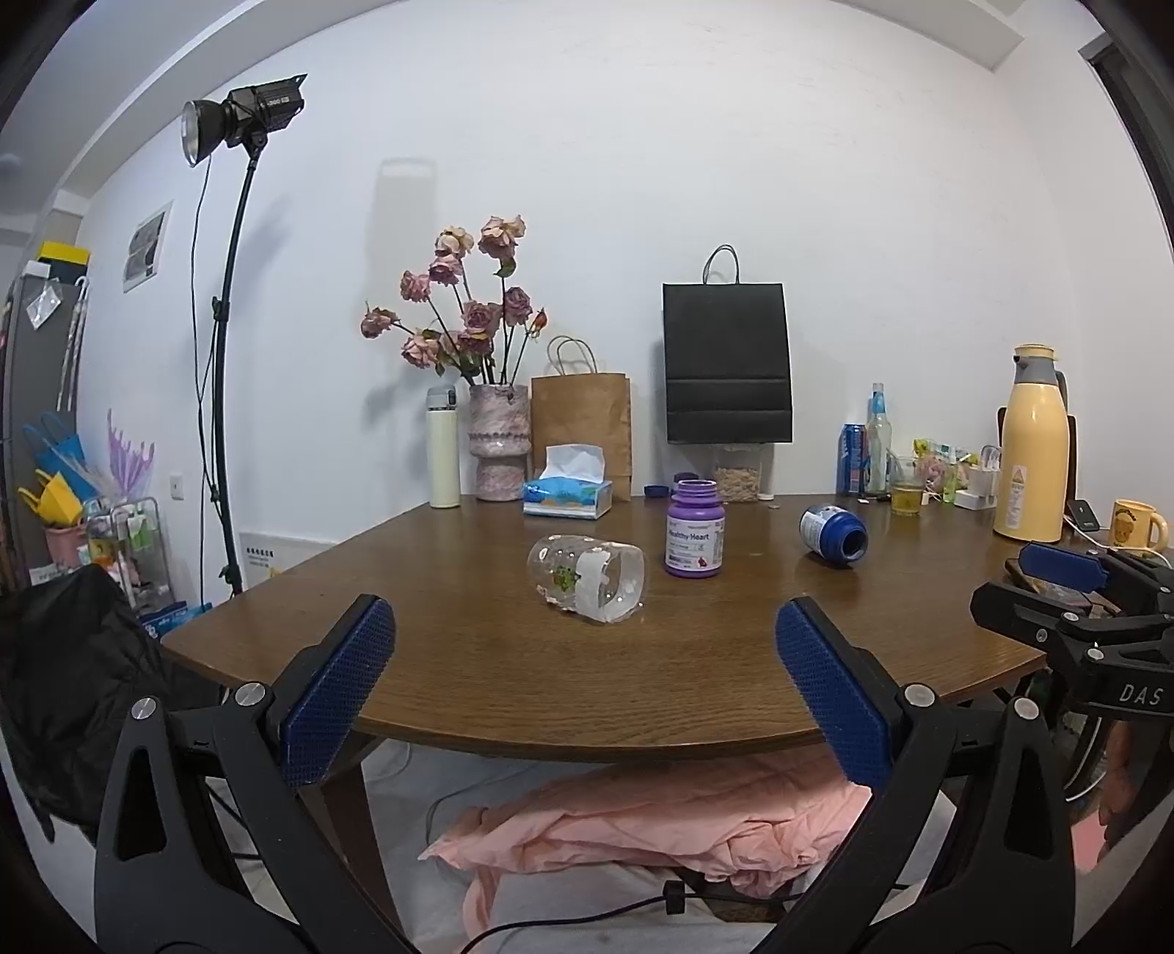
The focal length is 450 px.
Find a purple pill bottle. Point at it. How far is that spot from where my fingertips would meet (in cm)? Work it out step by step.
Where the fingertips would meet: pixel (581, 583), depth ≈ 13.1 cm
Purple pill bottle: pixel (694, 529), depth ≈ 45.6 cm
Forward = object depth - fingertip depth = 45.6 - 13.1 = 32.5 cm
Right of the fingertips ≈ 11.6 cm
Down from the fingertips ≈ 3.2 cm
Total distance = √(forward² + right² + down²) = √(32.5² + 11.6² + 3.2²) = 34.7 cm
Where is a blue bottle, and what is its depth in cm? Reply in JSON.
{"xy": [833, 534], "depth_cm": 45.7}
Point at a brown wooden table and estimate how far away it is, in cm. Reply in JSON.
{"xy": [514, 661], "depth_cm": 30.1}
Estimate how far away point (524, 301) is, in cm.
80.1
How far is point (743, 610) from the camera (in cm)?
37.3
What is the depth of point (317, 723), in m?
0.065
